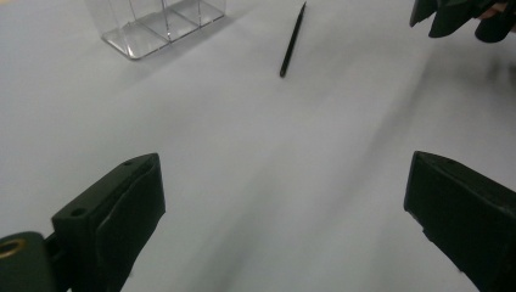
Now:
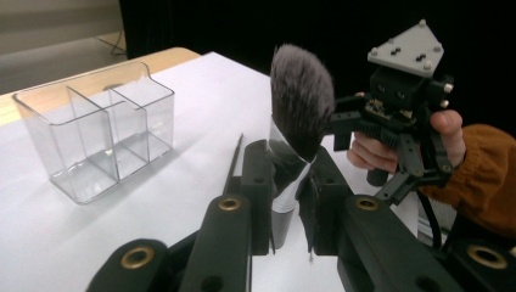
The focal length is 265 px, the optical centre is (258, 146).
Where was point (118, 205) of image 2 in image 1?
[172, 63]
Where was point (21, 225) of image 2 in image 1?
[80, 75]
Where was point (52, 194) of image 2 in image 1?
[106, 51]
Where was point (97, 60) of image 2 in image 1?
out of view
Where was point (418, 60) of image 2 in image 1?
out of view
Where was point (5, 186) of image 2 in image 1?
[61, 42]
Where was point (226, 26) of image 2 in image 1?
out of view
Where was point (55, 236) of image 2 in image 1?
[112, 86]
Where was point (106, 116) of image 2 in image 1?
out of view
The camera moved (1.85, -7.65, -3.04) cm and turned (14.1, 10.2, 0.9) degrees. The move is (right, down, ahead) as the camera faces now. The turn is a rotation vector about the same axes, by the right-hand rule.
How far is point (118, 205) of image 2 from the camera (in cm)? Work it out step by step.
Same point in image 1: (172, 63)
Lens distortion: small
With the camera's turn undone = (172, 63) rotated by (-14.1, -10.2, -0.9) degrees = (121, 129)
Parallax in y = 129 - 205 = -76 px
Pixels from centre = 129 - 146 = -17 px
Depth = (focal length * move down - pixels from centre * move ahead) / parallax = (265 * (-7.65) - (-17) * (-3.04)) / (-76) = (-2027.25 - 51.68) / (-76) = -2078.93 / (-76) = 27.4 cm
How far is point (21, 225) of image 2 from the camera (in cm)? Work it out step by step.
Same point in image 1: (80, 75)
Lens distortion: small
With the camera's turn undone = (80, 75) rotated by (-14.1, -10.2, -0.9) degrees = (9, 140)
Parallax in y = 140 - 225 = -85 px
Pixels from centre = 140 - 146 = -6 px
Depth = (focal length * move down - pixels from centre * move ahead) / parallax = (265 * (-7.65) - (-6) * (-3.04)) / (-85) = (-2027.25 - 18.24) / (-85) = -2045.49 / (-85) = 24.1 cm
